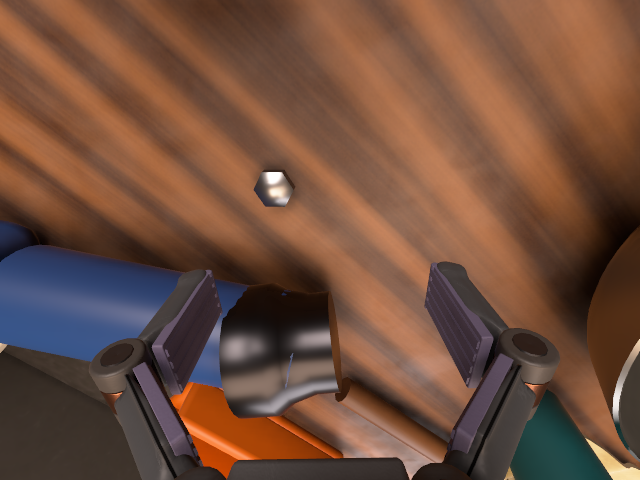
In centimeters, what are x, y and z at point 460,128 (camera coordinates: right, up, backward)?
(9.2, 7.3, -19.0)

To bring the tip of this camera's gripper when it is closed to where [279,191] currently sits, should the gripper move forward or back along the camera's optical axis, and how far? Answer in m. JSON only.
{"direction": "forward", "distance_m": 0.073}

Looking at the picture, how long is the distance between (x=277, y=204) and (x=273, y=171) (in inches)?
0.94

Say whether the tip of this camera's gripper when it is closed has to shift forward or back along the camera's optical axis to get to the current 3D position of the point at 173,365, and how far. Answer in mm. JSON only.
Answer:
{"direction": "back", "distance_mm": 38}

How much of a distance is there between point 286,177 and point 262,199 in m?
0.024

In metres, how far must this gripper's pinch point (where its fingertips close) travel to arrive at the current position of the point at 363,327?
0.162

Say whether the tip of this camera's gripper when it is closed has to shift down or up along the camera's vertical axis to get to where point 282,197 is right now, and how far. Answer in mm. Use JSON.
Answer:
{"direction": "up", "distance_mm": 53}

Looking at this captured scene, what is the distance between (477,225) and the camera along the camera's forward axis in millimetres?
220

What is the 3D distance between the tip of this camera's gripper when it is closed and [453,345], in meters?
0.058

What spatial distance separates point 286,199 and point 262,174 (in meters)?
0.024

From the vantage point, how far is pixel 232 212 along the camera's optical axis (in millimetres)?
234

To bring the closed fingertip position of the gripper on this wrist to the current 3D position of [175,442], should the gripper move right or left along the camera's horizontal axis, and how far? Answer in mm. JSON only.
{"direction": "left", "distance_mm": 34}

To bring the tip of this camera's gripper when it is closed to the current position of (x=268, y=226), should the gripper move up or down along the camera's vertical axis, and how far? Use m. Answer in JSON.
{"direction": "up", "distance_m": 0.033}

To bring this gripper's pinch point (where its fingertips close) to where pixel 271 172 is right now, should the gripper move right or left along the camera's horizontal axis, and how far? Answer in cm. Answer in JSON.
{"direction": "left", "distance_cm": 3.5}

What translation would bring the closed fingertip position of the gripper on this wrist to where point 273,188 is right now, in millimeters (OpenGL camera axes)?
(-34, 58, -73)

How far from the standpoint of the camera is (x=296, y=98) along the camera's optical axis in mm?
191

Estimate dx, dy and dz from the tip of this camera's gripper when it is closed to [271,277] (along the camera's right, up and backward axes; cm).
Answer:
(-4.4, -1.2, -12.6)

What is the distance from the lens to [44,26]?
0.184 metres

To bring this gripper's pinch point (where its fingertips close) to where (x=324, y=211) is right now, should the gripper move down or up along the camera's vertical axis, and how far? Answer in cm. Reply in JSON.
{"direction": "up", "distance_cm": 4.4}

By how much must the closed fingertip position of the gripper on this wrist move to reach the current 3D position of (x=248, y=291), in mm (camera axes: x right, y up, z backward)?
(-56, -18, -89)
